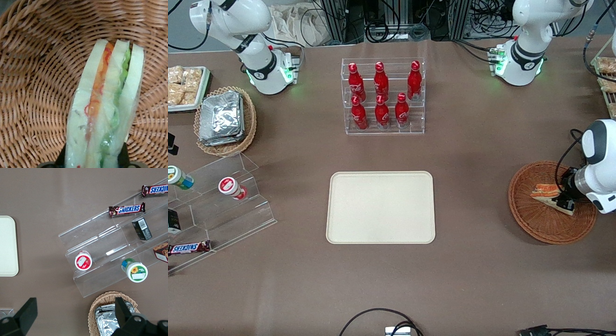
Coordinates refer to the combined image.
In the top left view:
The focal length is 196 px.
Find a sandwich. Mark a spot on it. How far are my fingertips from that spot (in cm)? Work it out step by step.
Where the fingertips would meet: at (96, 152), depth ≈ 16.3 cm
Sandwich: at (106, 122), depth ≈ 14.1 cm
Forward = object depth - fingertip depth = 14.1 - 16.3 = -2.2 cm
Right of the fingertips ≈ 0.9 cm
Down from the fingertips ≈ -2.8 cm
Distance = sqrt(forward^2 + right^2 + down^2) = sqrt((-2.2)^2 + 0.9^2 + (-2.8)^2) = 3.7 cm
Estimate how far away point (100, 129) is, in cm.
13.8
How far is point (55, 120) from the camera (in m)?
0.230
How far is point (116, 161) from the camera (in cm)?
13.3
